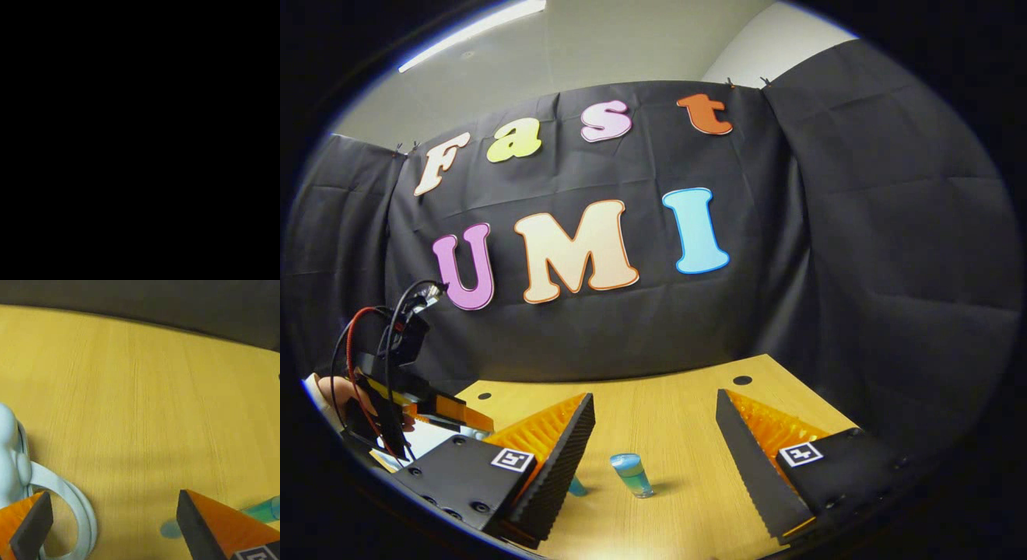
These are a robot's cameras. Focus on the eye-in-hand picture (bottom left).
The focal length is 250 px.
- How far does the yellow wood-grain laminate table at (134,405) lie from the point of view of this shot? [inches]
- It's roughly 16.8 in from the lens.
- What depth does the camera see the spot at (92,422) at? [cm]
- 38.5 cm.
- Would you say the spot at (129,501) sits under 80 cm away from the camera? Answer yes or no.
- yes
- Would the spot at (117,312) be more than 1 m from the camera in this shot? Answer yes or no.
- no
